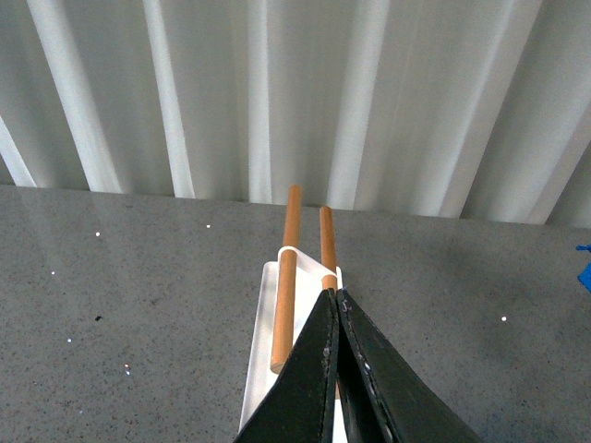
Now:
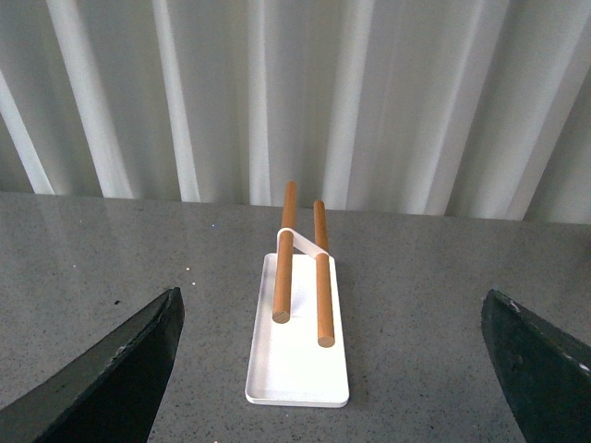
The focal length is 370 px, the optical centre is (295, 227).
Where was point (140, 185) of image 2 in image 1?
[130, 179]
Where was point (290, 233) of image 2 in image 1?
[293, 252]
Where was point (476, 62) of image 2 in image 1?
[508, 49]
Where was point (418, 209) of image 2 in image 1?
[432, 209]
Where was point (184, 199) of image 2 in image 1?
[177, 195]
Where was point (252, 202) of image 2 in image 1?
[251, 199]
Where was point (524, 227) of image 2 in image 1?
[547, 233]
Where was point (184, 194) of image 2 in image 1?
[177, 189]
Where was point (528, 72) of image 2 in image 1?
[566, 61]
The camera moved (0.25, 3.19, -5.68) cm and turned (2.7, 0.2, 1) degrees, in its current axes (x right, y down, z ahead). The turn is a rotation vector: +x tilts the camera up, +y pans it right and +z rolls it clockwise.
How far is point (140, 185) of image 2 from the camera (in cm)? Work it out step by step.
In image 1: (130, 179)
Lens distortion: small
With the camera's turn undone = (130, 179) rotated by (-2.7, -0.2, -1) degrees = (129, 199)
Disparity in y = 199 − 185 = 14 px
Pixels from centre = 199 − 227 = -28 px
Depth = (focal length × move down − pixels from centre × move ahead) ÷ disparity = (370 × 3.19 − (-28) × (-5.68)) ÷ 14 = (1180.3 − 159.04) ÷ 14 = 1021.26 ÷ 14 = 72.9 cm
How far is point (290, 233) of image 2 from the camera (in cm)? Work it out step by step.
In image 1: (293, 252)
Lens distortion: small
With the camera's turn undone = (293, 252) rotated by (-2.7, -0.2, -1) degrees = (292, 270)
Disparity in y = 270 − 233 = 37 px
Pixels from centre = 270 − 227 = 43 px
Depth = (focal length × move down − pixels from centre × move ahead) ÷ disparity = (370 × 3.19 − 43 × (-5.68)) ÷ 37 = (1180.3 − (-244.24)) ÷ 37 = 1424.54 ÷ 37 = 38.5 cm
